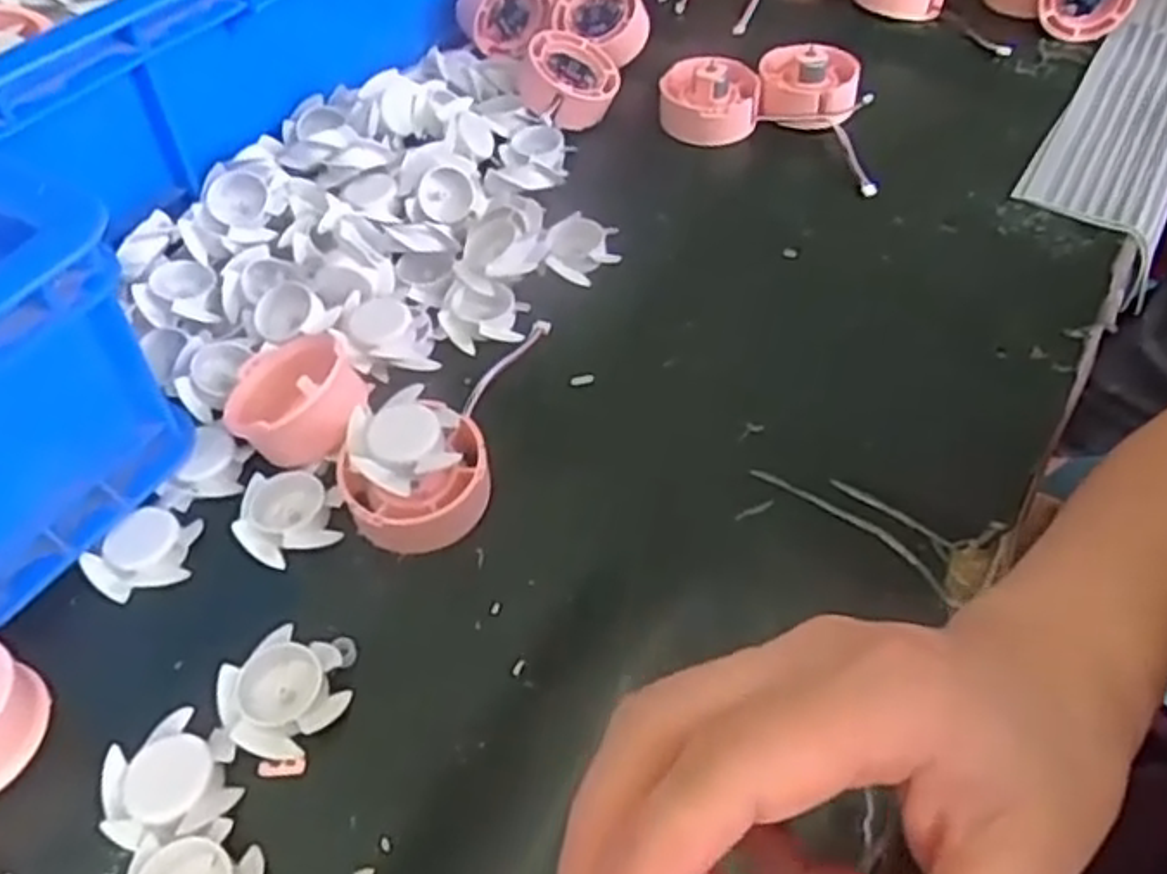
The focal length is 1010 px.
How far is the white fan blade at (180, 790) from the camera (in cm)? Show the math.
Edges: (174, 711), (173, 837)
Actual size ~ 3.9 cm
Apparent size = sqrt((174 - 173)**2 + (837 - 711)**2) = 126 px
Depth = focal length * actual size / apparent size = 1010 * 3.9 / 126 = 31.3 cm
